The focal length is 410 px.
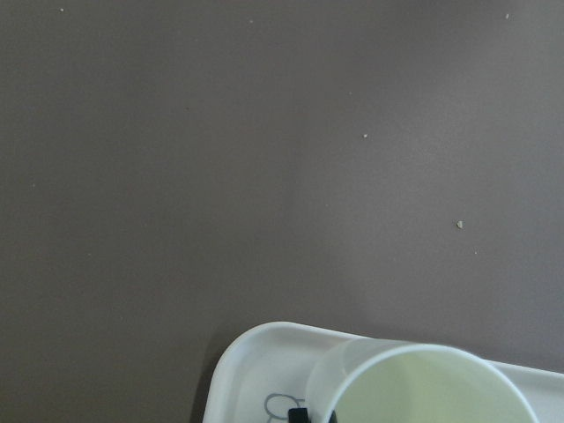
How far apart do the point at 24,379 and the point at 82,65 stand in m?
0.177

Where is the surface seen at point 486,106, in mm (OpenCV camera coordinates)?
(139, -74, 280)

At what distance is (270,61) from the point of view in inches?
10.45

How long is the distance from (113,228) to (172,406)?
0.323ft

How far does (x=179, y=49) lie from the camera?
0.258 m

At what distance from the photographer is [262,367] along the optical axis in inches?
8.51

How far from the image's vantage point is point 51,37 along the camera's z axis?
248mm

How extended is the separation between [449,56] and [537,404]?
227 millimetres

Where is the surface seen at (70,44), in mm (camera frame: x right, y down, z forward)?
(-129, -103, 249)

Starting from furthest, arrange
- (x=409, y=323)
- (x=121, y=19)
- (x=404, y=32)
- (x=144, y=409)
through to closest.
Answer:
(x=404, y=32), (x=121, y=19), (x=409, y=323), (x=144, y=409)

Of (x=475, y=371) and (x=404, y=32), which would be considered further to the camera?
(x=404, y=32)

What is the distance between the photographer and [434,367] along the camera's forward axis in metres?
0.216

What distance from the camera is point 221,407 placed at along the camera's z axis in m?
0.206

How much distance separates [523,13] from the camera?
1.006 ft

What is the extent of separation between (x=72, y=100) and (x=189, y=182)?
8.4cm

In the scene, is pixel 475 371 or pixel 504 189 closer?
pixel 475 371

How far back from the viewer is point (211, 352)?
0.216 meters

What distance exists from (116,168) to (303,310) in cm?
13.3

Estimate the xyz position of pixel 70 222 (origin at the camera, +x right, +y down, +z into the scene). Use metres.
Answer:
(-0.115, 0.005, 0.222)

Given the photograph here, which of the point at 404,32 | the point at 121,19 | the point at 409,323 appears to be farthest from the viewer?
the point at 404,32

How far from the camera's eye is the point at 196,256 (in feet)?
0.747

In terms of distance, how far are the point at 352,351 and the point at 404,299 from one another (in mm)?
45

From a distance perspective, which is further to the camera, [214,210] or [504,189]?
[504,189]
